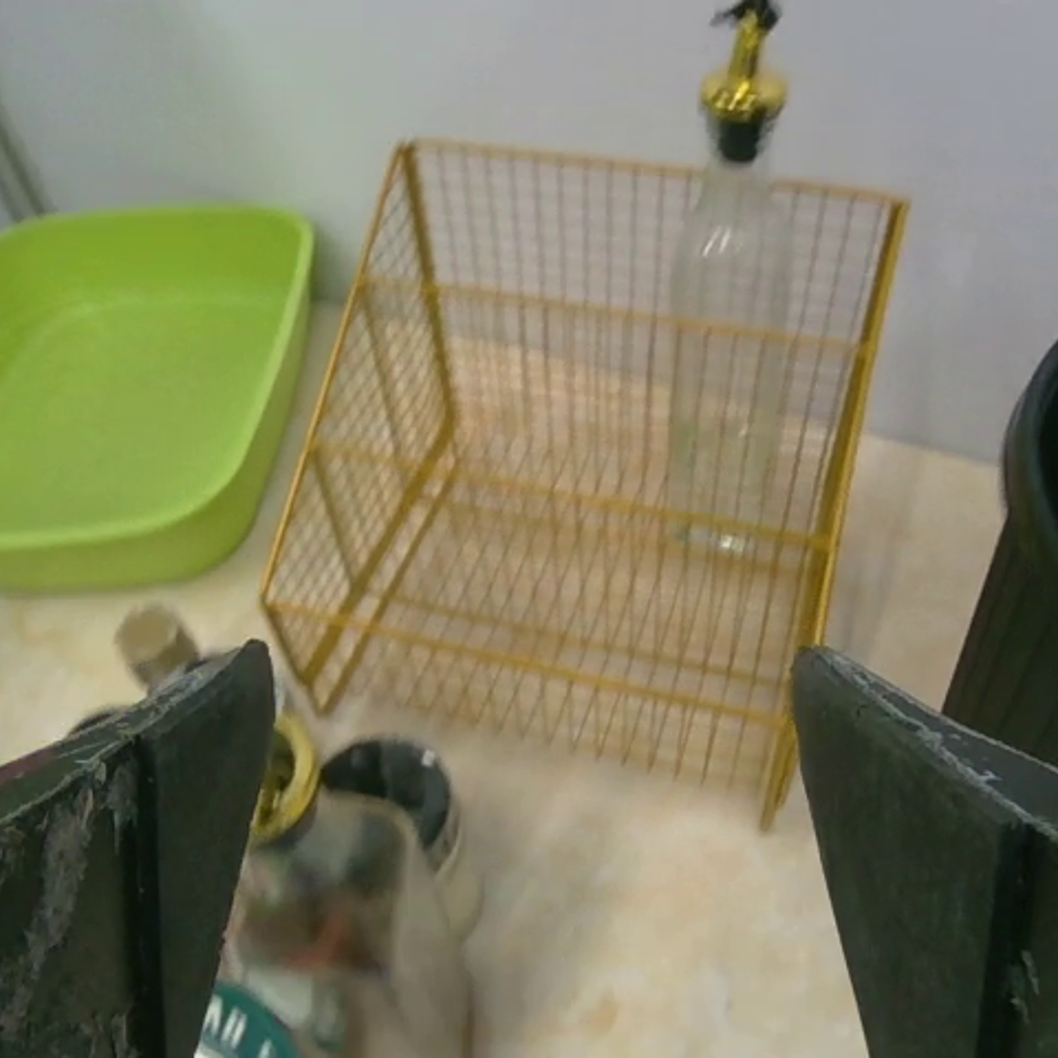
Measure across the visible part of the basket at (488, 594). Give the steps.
Actual size ≈ 36.6 cm
Edge pixels: (517, 732), (637, 165)
Apparent size = √((637 − 517)² + (732 − 165)²) = 580 px
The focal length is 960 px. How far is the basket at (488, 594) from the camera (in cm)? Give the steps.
Depth = focal length × actual size ÷ apparent size = 960 × 36.6 ÷ 580 = 60.6 cm
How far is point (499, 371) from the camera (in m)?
0.729
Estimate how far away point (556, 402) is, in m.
0.709
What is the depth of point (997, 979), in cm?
8.3
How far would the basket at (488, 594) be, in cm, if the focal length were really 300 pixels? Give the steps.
Depth = focal length × actual size ÷ apparent size = 300 × 36.6 ÷ 580 = 18.9 cm
